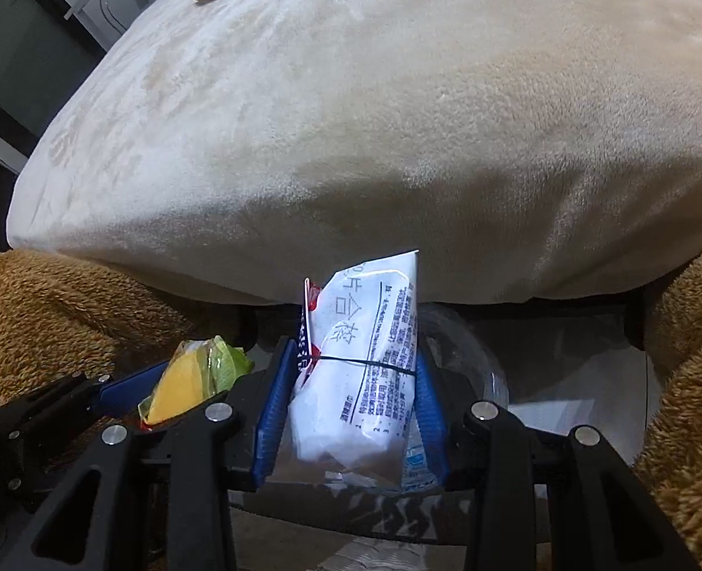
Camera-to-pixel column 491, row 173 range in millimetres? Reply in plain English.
The estimated depth of pixel column 491, row 173 from the camera is 144 millimetres.
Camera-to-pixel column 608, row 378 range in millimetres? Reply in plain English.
The estimated depth of pixel column 608, row 378 from the camera is 430 millimetres.
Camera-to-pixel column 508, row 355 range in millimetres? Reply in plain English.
The estimated depth of pixel column 508, row 355 from the camera is 507 millimetres.
